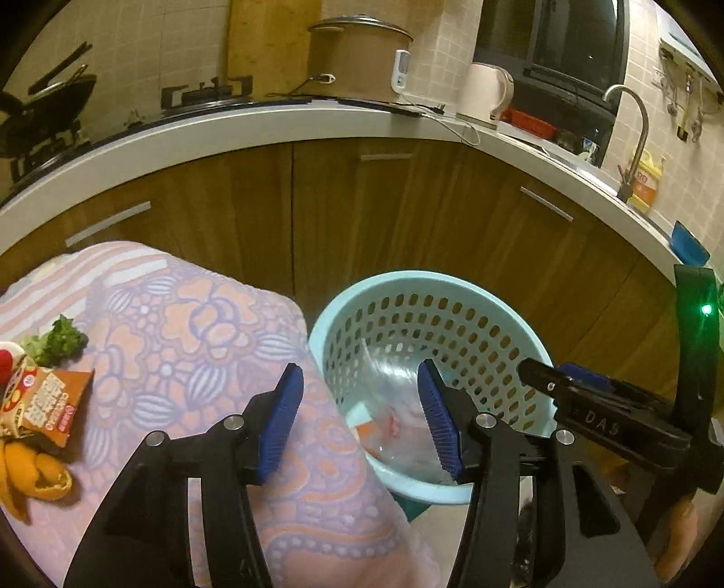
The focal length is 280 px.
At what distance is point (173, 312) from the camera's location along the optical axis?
180 mm

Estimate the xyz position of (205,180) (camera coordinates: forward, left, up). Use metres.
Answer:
(0.315, 0.216, 0.165)

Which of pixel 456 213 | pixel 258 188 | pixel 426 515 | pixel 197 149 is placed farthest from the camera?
pixel 456 213

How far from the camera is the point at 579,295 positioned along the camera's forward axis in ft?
1.630

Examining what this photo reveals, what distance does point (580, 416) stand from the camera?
3.92 inches

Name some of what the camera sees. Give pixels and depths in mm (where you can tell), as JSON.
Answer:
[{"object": "orange snack packet", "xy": [48, 403]}, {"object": "light blue basket", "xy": [331, 317], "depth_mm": 272}, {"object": "pink flowery cloth", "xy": [217, 326], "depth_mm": 183}]

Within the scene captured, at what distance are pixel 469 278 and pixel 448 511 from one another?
63.2 centimetres

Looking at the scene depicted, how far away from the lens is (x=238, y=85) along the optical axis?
1.488ft

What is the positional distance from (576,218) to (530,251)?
0.150 metres

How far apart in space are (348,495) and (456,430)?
0.087 m

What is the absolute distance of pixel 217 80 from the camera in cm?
36.1

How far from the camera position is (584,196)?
0.402 m

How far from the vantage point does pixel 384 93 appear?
0.538 meters

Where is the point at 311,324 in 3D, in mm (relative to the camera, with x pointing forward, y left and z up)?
(698, 128, -65)

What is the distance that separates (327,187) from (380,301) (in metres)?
0.254

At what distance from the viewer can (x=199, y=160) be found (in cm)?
29.1

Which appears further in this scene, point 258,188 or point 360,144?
point 360,144

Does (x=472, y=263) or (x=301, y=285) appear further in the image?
(x=472, y=263)
